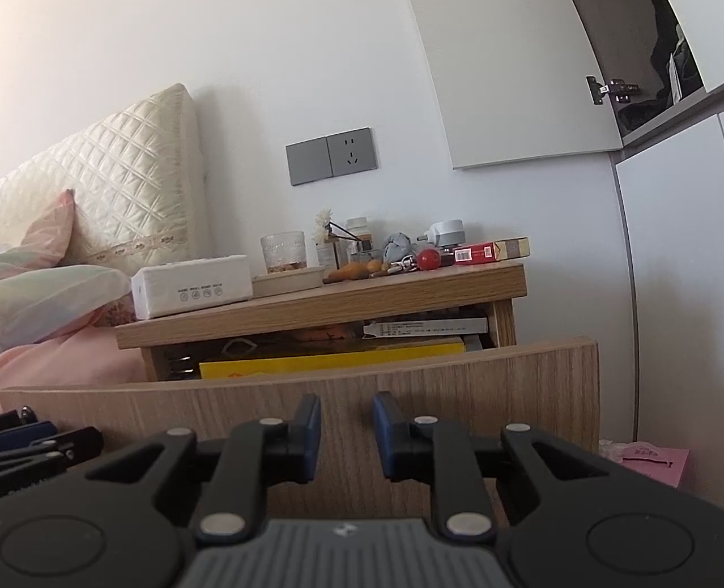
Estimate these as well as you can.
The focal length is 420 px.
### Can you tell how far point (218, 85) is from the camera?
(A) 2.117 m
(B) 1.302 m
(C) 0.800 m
C

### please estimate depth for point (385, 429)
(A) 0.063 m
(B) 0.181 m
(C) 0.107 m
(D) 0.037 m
C

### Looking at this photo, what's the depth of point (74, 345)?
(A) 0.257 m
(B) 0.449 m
B

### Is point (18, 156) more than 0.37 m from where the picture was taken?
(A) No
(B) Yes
B

